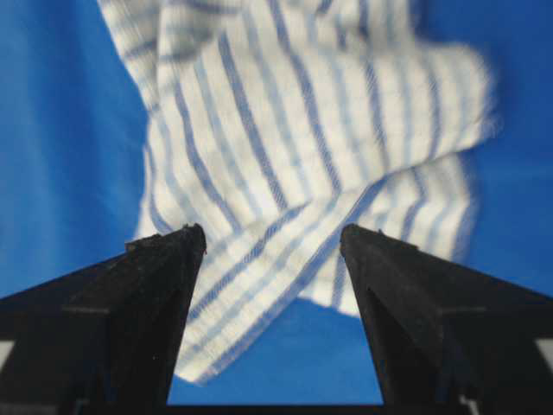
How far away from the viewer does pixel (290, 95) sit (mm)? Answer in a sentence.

Seen from the camera, pixel (290, 95) lies at a depth of 268 mm.

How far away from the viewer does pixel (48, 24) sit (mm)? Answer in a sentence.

Pixel (48, 24) sits 267 mm from the camera.

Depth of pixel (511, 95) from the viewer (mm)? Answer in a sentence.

Pixel (511, 95) is at a depth of 276 mm.

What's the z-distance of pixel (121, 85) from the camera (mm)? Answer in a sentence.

As far as I can tell, pixel (121, 85) is 271 mm from the camera.

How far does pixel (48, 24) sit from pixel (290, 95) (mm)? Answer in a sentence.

The actual distance between pixel (290, 95) and pixel (48, 24) is close to 120 mm.

